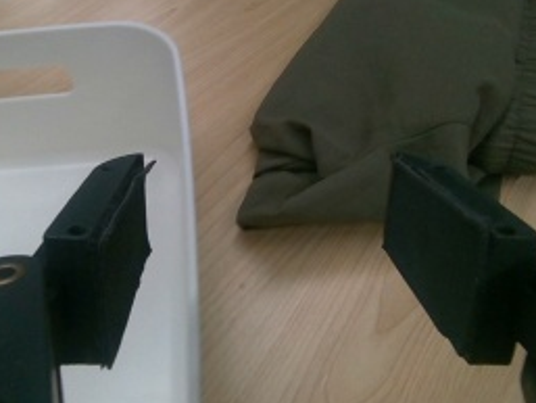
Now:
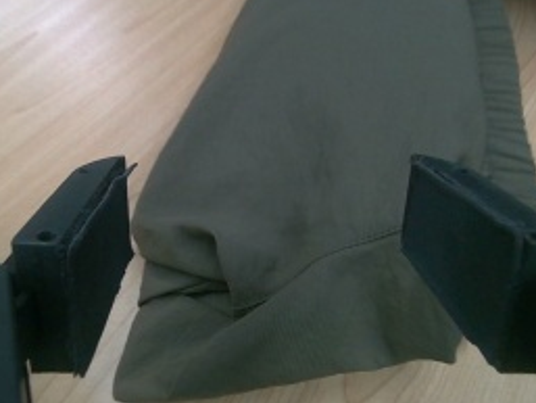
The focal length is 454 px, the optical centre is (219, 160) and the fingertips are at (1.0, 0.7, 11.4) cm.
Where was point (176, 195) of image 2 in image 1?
[284, 109]
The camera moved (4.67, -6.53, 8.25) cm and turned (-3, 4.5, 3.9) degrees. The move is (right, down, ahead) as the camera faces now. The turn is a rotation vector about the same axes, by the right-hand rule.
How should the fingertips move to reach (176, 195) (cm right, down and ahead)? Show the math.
Same point in image 1: (284, 109)
Lens distortion: small
Without the rotation = (284, 109) rotated by (3, -4.5, -3.9) degrees = (244, 82)
Parallax in y = 82 - 195 = -113 px
Pixels from centre = 82 - 160 = -78 px
Depth = (focal length × move down - pixels from centre × move ahead) / parallax = (454 × (-6.53) - (-78) × 8.25) / (-113) = (-2964.62 - (-643.5)) / (-113) = -2321.12 / (-113) = 20.5 cm
Right of the camera = (x - centre x) × depth / focal length = (176 - 219) × 20.5 / 454 = -1.9 cm
Down from the camera = (y - centre y) × depth / focal length = (195 - 160) × 20.5 / 454 = 1.6 cm
From the fingertips = (right, down, depth) - fingertips = (-1.9, 1.6, 20.5) - (1.0, 0.7, 11.4) = (-2.9, 0.9, 9.1) cm
Between the fingers? no
